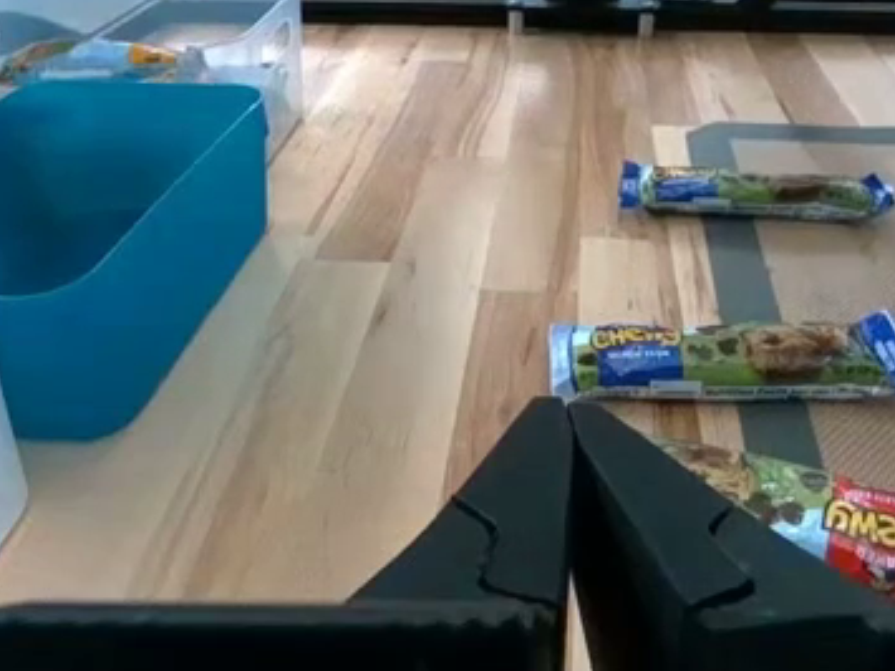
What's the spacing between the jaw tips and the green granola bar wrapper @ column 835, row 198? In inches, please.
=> 14.0 in
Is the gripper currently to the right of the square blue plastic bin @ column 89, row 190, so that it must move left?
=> yes
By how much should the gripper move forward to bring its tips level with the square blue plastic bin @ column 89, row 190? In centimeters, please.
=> 32.4 cm
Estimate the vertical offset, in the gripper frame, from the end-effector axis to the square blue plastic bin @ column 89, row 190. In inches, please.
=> down by 1.3 in
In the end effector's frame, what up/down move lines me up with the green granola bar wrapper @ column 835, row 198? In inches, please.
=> down by 1.4 in
